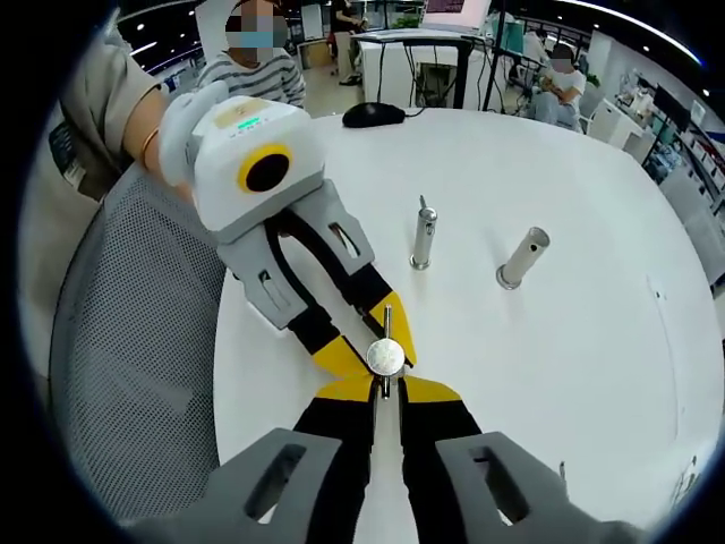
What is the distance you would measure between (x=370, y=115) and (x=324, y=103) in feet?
8.53

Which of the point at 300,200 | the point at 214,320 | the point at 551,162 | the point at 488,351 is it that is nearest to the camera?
the point at 300,200

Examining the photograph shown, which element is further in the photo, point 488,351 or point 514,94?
point 514,94

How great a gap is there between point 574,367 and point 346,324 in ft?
0.71

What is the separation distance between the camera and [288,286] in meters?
0.13

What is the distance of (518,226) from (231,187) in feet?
0.89

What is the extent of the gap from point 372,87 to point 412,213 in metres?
2.05

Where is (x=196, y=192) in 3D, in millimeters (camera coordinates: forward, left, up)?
(77, 79, 35)

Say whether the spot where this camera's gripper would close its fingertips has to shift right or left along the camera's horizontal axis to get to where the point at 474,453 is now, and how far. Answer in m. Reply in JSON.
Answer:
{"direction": "right", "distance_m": 0.022}

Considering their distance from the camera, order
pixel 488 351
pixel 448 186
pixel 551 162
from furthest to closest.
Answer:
pixel 551 162, pixel 448 186, pixel 488 351

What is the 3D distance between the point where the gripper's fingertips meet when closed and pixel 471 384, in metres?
0.08

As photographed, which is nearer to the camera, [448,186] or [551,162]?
[448,186]

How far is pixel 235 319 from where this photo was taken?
195 mm

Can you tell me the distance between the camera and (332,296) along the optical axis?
204 mm

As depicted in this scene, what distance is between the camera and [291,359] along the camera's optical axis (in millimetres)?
176

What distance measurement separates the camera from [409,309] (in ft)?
0.64

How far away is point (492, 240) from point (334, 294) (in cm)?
16.5

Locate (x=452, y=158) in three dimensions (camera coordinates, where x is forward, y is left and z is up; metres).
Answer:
(0.304, -0.106, 0.165)

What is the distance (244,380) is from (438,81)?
274.5 cm

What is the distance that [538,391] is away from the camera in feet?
0.49

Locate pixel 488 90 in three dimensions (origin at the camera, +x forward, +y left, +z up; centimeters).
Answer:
(124.9, -81.8, 136.0)

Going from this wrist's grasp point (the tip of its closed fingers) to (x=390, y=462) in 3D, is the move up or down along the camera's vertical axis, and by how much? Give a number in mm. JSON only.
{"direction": "down", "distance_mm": 75}

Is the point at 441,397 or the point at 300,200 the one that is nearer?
the point at 441,397

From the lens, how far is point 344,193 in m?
0.27

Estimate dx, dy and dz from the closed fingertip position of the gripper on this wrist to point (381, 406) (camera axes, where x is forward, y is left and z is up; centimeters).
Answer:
(3.1, 0.2, -3.6)

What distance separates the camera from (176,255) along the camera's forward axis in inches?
7.13

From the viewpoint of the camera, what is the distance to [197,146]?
7.3 centimetres
